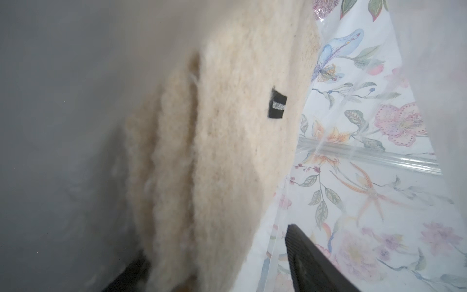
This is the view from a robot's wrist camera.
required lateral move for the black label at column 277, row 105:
right
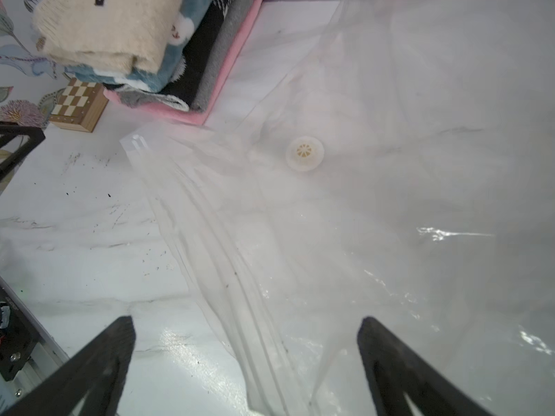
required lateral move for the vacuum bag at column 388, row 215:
right
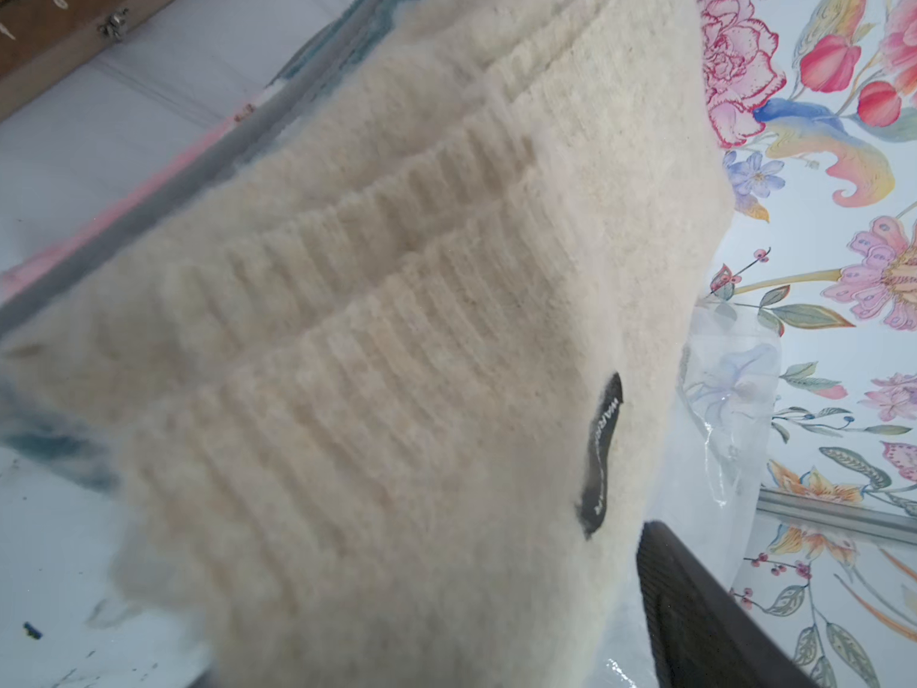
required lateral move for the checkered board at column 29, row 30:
left
